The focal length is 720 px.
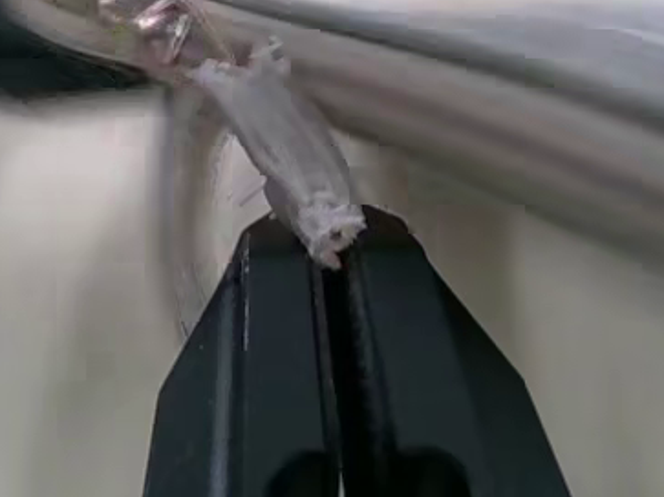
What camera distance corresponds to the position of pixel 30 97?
13.2cm

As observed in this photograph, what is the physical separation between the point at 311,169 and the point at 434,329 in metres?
0.024

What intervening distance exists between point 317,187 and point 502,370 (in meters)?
0.027

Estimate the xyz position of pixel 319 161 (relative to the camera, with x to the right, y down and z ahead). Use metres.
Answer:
(-0.002, -0.010, 0.082)

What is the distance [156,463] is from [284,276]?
0.021 metres

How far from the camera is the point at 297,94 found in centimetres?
8.8

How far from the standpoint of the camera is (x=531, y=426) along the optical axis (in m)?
0.067

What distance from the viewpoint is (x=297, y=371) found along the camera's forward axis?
65 mm

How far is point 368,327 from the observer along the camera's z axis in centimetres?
6.8

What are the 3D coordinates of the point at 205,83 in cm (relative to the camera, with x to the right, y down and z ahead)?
(-1.6, -2.1, 9.2)

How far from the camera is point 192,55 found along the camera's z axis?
0.097m

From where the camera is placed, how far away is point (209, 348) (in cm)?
7.0

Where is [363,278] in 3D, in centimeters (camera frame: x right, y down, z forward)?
(0.3, 0.3, 7.2)

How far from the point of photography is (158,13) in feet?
0.329

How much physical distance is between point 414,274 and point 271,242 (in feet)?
0.050

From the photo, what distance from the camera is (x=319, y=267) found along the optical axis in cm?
7.6
